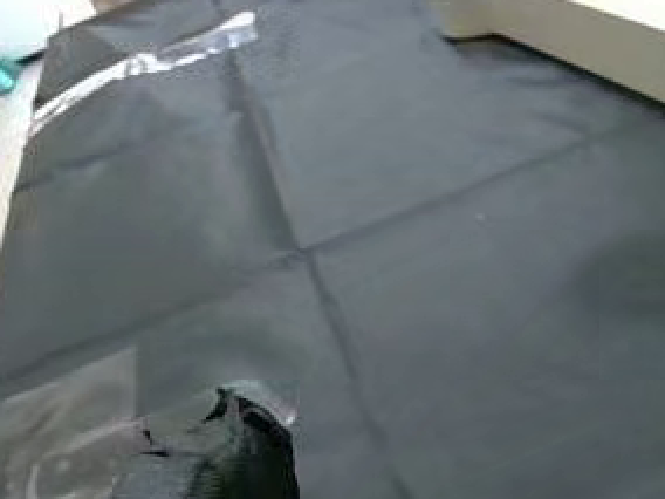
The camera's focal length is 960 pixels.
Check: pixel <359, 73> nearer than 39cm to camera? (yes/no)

No

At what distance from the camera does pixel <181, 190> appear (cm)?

50.1

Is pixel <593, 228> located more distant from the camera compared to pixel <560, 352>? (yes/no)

Yes

